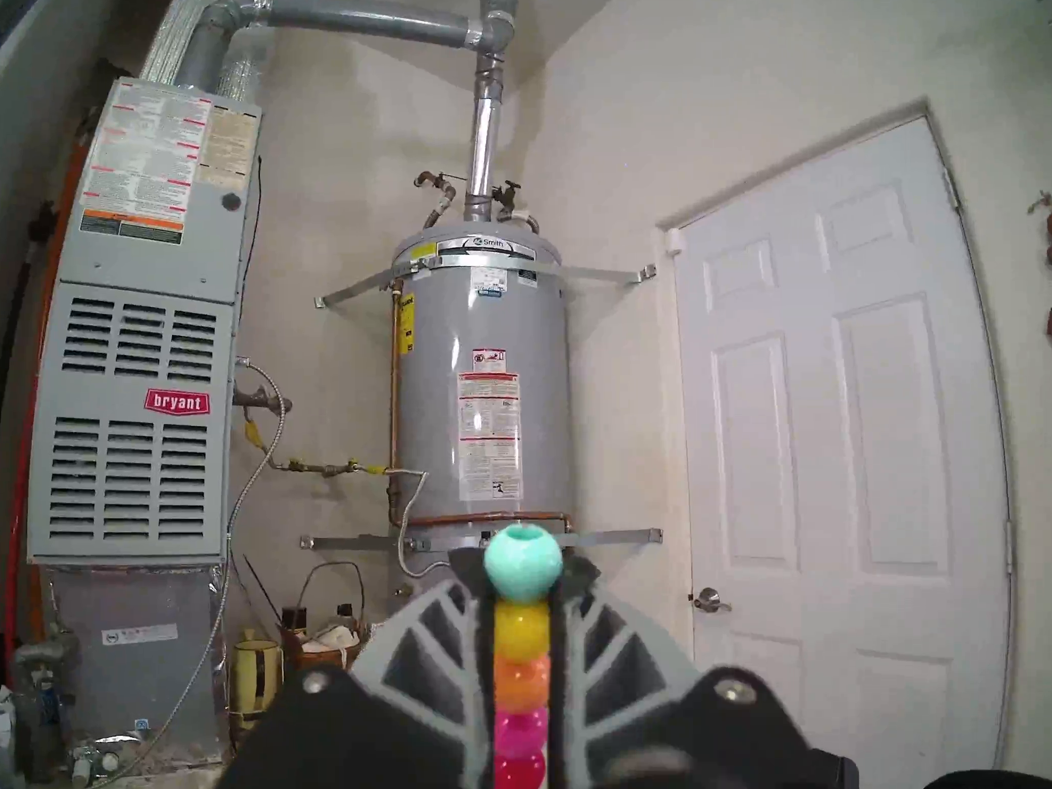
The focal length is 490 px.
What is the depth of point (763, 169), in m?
1.295
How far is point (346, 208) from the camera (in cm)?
188.5
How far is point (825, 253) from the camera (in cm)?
116.7
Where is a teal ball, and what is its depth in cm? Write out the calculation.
Position in the image: (523, 556)
Opposite edges: (491, 582), (558, 544)
Span in pixels = sqrt((558 - 491)^2 + (582 - 544)^2) = 77 px
True span ≈ 1.7 cm
Distance = focal length * true span / span in pixels = 490 * 1.7 / 77 = 10.8 cm
